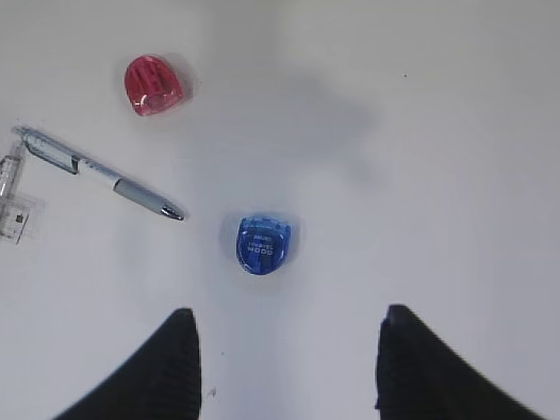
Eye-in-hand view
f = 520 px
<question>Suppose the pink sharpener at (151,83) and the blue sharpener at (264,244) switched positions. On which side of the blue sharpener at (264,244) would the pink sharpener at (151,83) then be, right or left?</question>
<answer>right</answer>
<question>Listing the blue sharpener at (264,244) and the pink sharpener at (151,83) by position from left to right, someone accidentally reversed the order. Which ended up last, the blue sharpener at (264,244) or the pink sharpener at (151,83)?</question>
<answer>the pink sharpener</answer>
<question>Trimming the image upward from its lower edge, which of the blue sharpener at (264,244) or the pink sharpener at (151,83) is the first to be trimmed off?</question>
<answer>the blue sharpener</answer>
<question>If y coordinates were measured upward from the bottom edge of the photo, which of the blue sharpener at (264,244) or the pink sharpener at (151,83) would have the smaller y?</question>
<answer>the blue sharpener</answer>
